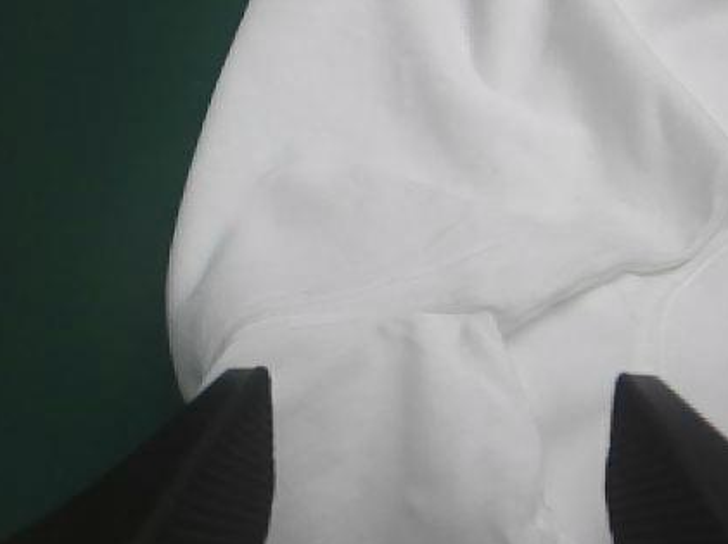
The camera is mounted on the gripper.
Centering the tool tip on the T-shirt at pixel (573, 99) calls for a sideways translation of 1.9 inches right.
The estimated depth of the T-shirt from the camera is 11.7 inches.
